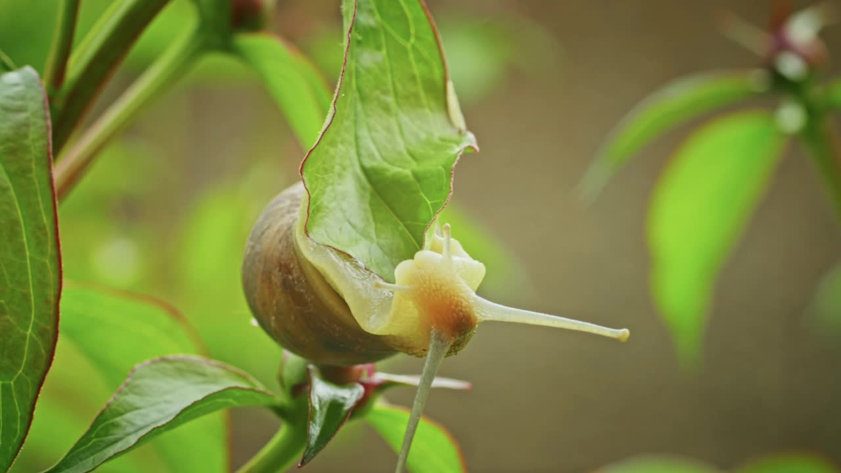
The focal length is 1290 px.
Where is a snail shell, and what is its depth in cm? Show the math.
Position in the image: (301, 293)
Edge pixels: (257, 221), (347, 364)
Size in pixels = √((347 − 257)² + (364 − 221)²) = 169 px
Actual size ≈ 2.1 cm
Depth = focal length × actual size ÷ size in pixels = 1290 × 2.1 ÷ 169 = 16.0 cm
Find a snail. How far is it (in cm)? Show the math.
Position in the image: (370, 304)
Edge pixels: (242, 267), (622, 341)
Size in pixels = √((622 − 242)² + (341 − 267)²) = 387 px
Actual size ≈ 4.9 cm
Depth = focal length × actual size ÷ size in pixels = 1290 × 4.9 ÷ 387 = 16.3 cm
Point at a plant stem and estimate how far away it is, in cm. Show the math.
Position in the image: (127, 108)
Edge pixels: (56, 193), (201, 33)
Size in pixels = √((201 − 56)² + (193 − 33)²) = 216 px
Actual size ≈ 3.5 cm
Depth = focal length × actual size ÷ size in pixels = 1290 × 3.5 ÷ 216 = 20.9 cm
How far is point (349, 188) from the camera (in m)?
0.16
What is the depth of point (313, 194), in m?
0.15
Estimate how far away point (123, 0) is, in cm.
18.4
